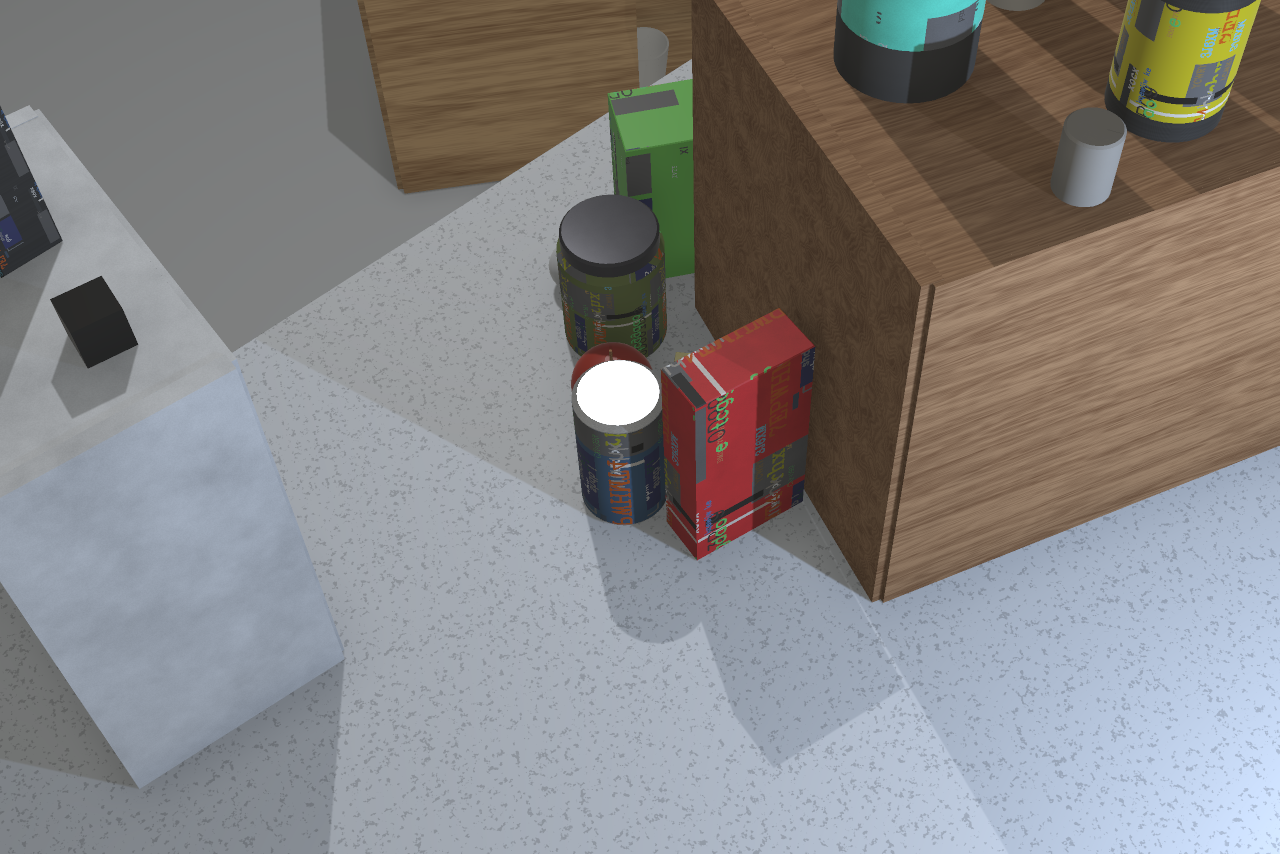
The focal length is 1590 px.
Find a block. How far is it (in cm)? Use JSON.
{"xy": [94, 321], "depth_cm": 85.9}
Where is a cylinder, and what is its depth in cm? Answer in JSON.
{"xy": [1088, 156], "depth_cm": 88.0}
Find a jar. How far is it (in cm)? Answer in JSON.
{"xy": [612, 274], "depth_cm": 119.9}
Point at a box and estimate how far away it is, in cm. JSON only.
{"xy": [736, 431], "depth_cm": 107.6}
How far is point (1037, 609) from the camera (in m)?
1.138
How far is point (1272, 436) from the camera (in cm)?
120.0
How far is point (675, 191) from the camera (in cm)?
126.5
